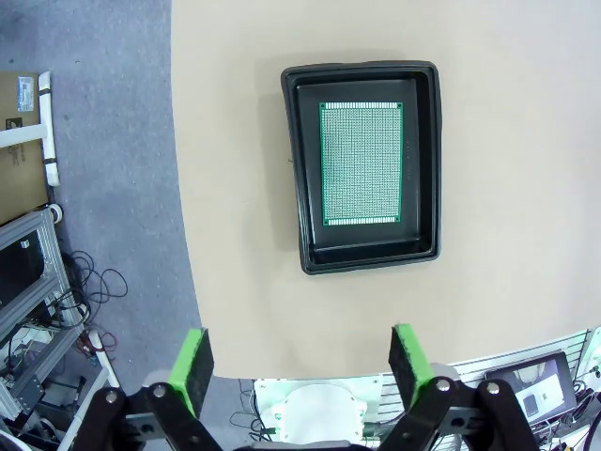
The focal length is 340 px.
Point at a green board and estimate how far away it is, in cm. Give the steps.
Position in the image: (362, 132)
Edge pixels: (361, 101), (361, 224)
Size in the image = 224 - 101 = 123 px
Physical size: about 12.0 cm
Depth = focal length * physical size / size in the image = 340 * 12.0 / 123 = 33.2 cm
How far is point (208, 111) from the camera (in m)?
0.299
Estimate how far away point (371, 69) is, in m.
0.257
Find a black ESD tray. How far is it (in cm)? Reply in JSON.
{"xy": [331, 248], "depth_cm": 34.3}
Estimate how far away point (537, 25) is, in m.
0.262
